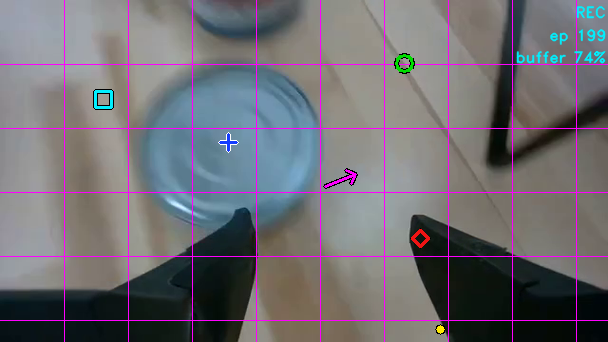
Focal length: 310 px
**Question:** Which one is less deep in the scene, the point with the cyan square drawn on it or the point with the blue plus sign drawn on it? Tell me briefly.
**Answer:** Closer: the point with the blue plus sign drawn on it

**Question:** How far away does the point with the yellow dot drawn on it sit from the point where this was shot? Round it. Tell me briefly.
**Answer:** Its depth is about 14 cm.

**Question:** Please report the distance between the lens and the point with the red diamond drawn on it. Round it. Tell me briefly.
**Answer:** It's roughly 10 cm from the lens.

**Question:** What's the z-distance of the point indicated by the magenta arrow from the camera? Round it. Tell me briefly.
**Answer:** Somewhere near 17 cm.

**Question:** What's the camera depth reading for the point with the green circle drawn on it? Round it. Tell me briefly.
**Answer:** The point with the green circle drawn on it sits about 20 cm away.

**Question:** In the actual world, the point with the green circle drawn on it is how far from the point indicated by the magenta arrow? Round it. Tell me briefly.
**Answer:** The distance is about 8 cm.

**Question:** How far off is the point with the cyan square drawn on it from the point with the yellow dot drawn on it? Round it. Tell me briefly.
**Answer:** Approximately 23 cm.

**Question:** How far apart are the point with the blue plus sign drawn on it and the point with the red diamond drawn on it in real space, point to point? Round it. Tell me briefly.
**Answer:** I get 9 cm.

